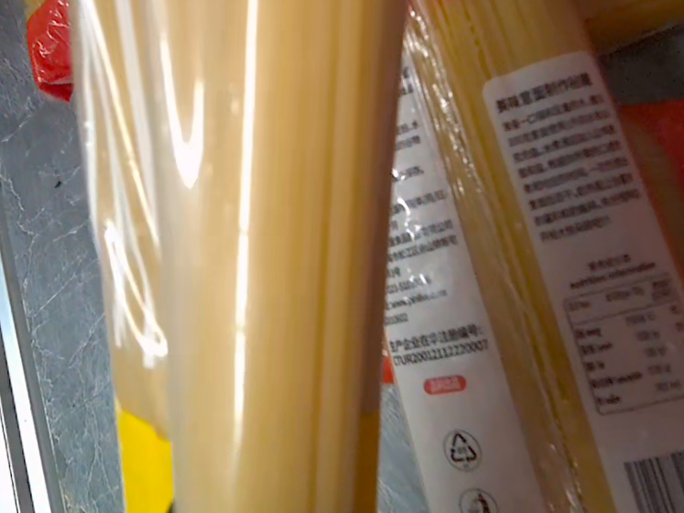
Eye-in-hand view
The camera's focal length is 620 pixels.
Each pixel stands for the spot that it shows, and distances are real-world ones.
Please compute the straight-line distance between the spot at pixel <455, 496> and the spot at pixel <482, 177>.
88 mm
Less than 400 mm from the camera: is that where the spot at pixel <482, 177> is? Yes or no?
Yes
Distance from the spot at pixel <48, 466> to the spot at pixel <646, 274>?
253 mm
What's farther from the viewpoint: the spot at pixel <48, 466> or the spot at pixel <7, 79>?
The spot at pixel <7, 79>
